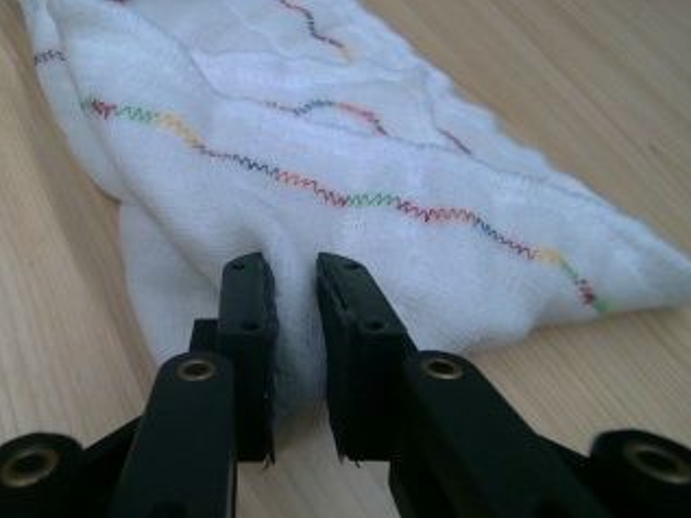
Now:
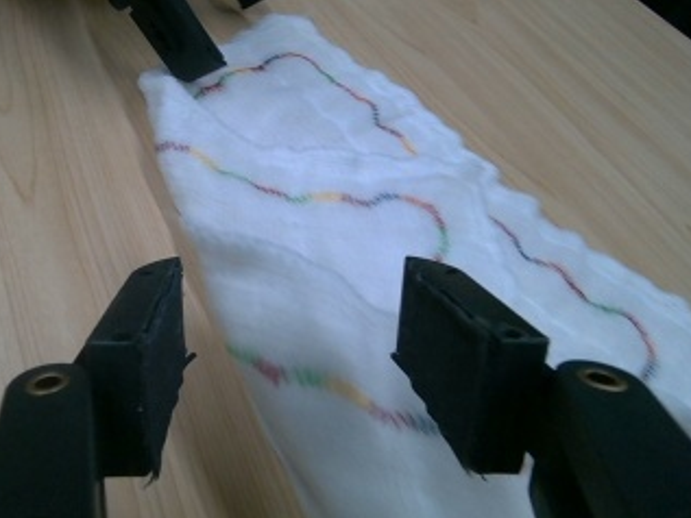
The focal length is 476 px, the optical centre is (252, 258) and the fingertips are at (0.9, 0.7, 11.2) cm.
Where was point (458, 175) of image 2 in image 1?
[402, 81]
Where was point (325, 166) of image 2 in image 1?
[246, 71]
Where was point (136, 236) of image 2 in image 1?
[11, 188]
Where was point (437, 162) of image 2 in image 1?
[378, 68]
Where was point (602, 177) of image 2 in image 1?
[560, 92]
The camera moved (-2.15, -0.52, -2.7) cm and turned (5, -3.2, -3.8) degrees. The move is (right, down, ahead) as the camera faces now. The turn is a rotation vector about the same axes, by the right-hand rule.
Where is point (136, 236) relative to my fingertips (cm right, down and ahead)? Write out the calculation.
In image 1: (11, 188)
Lens distortion: small
Without the rotation = (11, 188) rotated by (-5, 3.2, 3.8) degrees = (49, 217)
Parallax in x = 49 − 136 = -87 px
Pixels from centre = 49 − 252 = -203 px
Depth = (focal length × move right − pixels from centre × move ahead) ÷ parallax = (476 × (-2.15) − (-203) × (-2.7)) ÷ (-87) = (-1023.4 − 548.1) ÷ (-87) = -1571.5 ÷ (-87) = 18.1 cm
Right of the camera = (x − centre x) × depth ÷ focal length = (136 − 252) × 18.1 ÷ 476 = -4.4 cm
Down from the camera = (y − centre y) × depth ÷ focal length = (236 − 258) × 18.1 ÷ 476 = -0.8 cm
From the fingertips = (right, down, depth) − fingertips = (-4.4, -0.8, 18.1) − (0.9, 0.7, 11.2) = (-5.3, -1.5, 6.9) cm
Between the fingers? no
